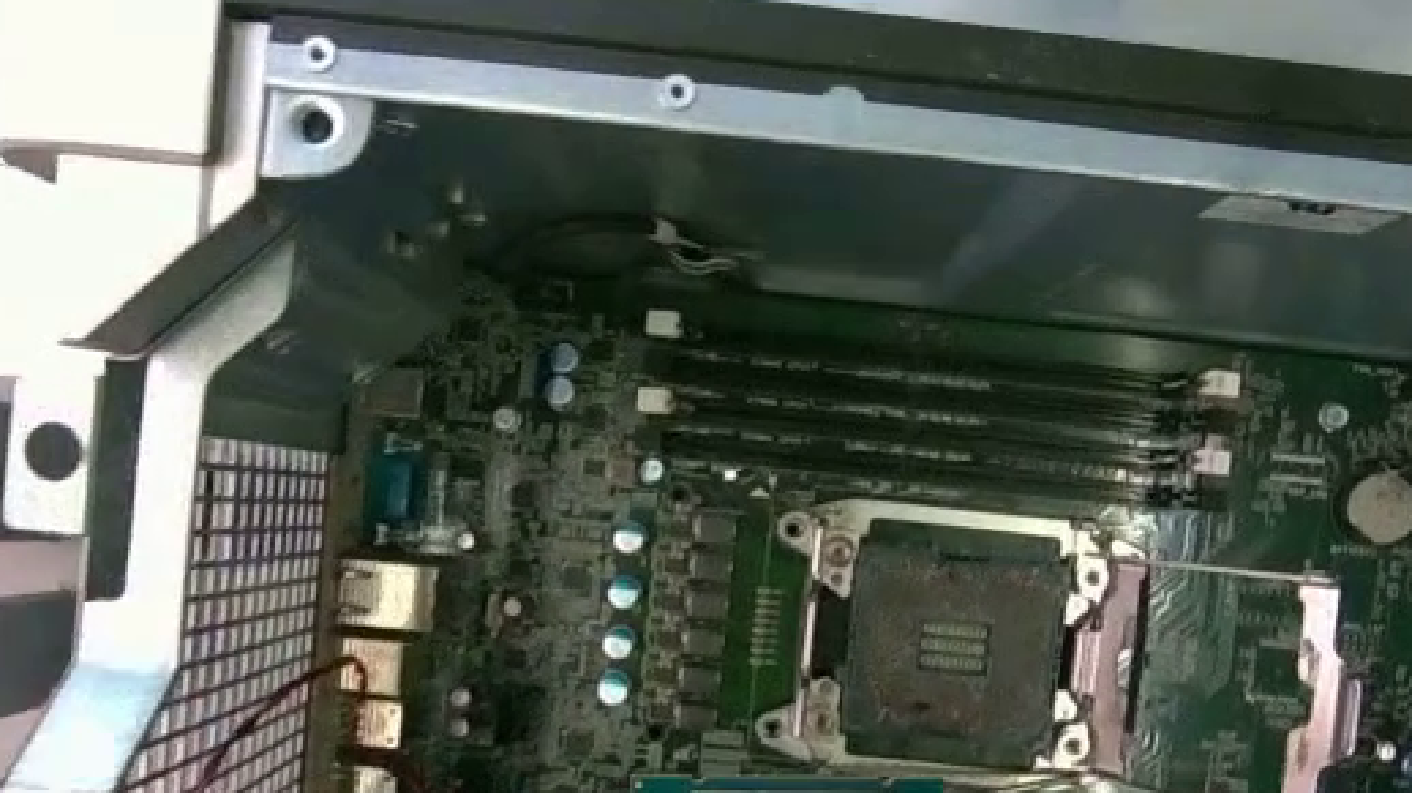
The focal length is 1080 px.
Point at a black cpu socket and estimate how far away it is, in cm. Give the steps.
Location: (952, 647)
Edge pixels: (940, 760), (967, 530)
Span in the image = sqrt((967 - 940)**2 + (760 - 530)**2) = 232 px
Actual span ~ 6.4 cm
Distance = focal length * actual span / span in the image = 1080 * 6.4 / 232 = 29.8 cm
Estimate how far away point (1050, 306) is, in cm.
27.7
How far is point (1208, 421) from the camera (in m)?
0.283
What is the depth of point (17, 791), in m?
0.149
